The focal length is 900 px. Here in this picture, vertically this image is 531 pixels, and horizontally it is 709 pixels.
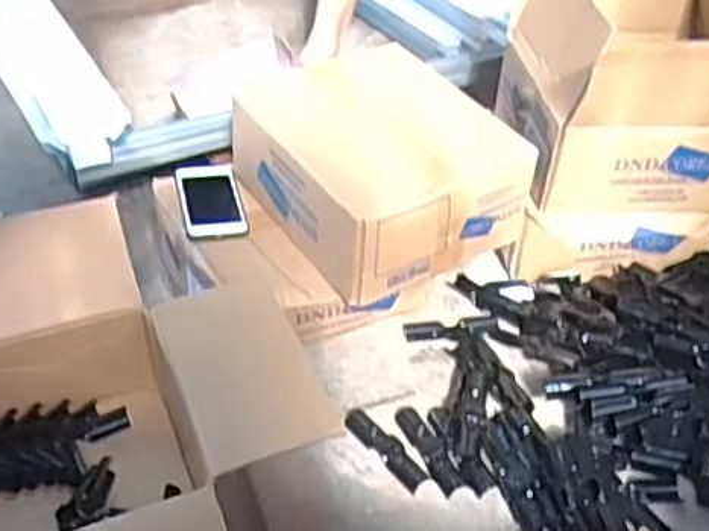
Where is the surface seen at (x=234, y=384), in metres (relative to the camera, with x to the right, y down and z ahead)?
(-0.124, 0.123, 0.933)

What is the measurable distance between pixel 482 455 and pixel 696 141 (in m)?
0.484

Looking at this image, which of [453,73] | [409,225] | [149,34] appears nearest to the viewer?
[409,225]

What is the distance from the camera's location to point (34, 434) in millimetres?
1012

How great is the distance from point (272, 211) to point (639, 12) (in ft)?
2.005

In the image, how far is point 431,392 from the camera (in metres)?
1.119

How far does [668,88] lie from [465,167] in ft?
0.849

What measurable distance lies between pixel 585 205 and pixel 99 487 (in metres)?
0.692

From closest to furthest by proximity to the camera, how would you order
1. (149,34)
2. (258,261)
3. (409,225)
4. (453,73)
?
1. (409,225)
2. (258,261)
3. (453,73)
4. (149,34)

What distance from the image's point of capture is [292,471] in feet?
3.358

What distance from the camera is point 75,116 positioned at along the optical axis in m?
1.255

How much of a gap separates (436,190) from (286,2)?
1.172 metres

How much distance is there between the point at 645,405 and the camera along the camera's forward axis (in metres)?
1.011

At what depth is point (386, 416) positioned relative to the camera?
1076mm

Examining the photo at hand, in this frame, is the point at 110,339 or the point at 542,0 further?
the point at 542,0

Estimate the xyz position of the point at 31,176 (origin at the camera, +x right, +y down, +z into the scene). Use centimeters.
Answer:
(-53.2, -14.6, 149.3)

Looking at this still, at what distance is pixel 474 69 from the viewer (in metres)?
1.509

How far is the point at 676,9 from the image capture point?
4.287ft

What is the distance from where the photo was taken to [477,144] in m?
1.090

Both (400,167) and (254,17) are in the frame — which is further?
(254,17)

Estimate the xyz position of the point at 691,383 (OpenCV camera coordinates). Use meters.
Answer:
(0.394, 0.137, 1.042)

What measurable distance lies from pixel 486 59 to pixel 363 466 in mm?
774
